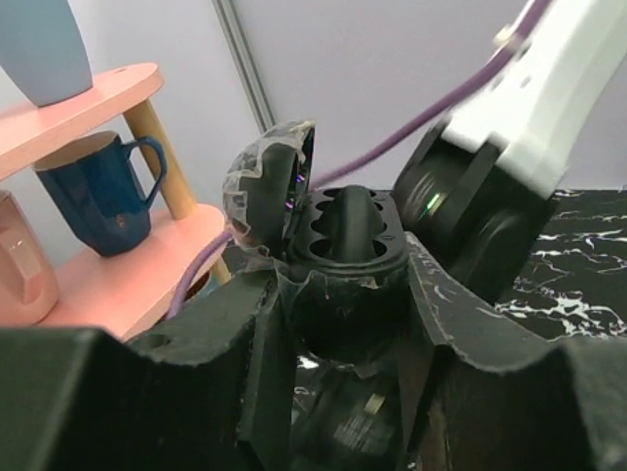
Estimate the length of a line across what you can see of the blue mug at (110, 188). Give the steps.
True size ≈ 10.9 cm
Edges: (65, 217), (164, 155)
Size in the image = sqrt((164 - 65)^2 + (217 - 155)^2) = 117 px
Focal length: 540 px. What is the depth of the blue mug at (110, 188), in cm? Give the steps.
Distance = focal length * true size / size in the image = 540 * 10.9 / 117 = 50.3 cm
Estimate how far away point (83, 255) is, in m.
0.565
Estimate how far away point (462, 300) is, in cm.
9.5
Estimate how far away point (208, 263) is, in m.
0.506
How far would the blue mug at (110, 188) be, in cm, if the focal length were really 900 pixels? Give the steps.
Distance = focal length * true size / size in the image = 900 * 10.9 / 117 = 83.8 cm
